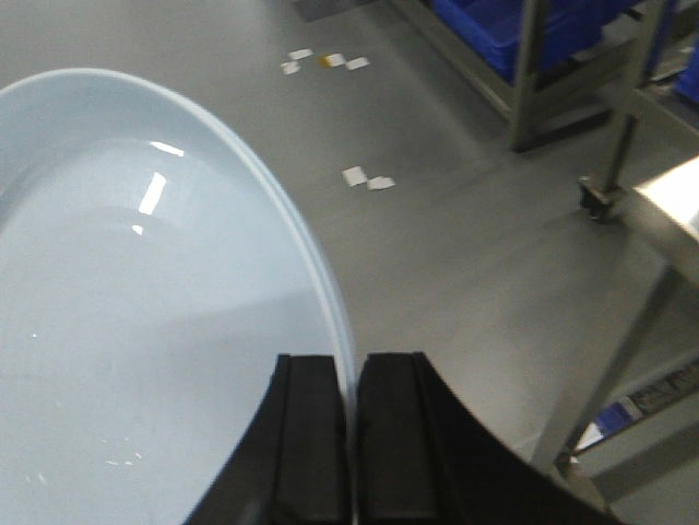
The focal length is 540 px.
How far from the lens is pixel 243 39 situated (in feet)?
6.755

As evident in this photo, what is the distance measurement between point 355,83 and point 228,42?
0.583m

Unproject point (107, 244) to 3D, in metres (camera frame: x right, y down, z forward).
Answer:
(-0.073, 0.000, 0.164)

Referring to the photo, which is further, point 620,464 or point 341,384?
point 620,464

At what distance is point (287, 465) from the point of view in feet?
0.264

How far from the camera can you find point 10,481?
0.562ft

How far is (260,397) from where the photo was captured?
14.6 cm

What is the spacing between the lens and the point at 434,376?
0.101 m

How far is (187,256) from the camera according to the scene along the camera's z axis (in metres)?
0.155

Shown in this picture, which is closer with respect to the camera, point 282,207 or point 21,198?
point 282,207

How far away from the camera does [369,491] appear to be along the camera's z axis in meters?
0.078

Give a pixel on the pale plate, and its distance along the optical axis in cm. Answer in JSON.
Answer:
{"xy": [143, 329], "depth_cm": 15.9}

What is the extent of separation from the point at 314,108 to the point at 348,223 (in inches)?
18.67

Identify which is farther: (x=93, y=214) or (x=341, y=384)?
(x=93, y=214)

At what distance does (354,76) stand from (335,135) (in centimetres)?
31.4

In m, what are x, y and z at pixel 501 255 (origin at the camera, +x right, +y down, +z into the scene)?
(0.378, 0.025, 1.354)

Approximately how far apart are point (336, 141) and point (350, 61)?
1.411 feet

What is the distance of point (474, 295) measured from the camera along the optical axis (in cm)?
130.7
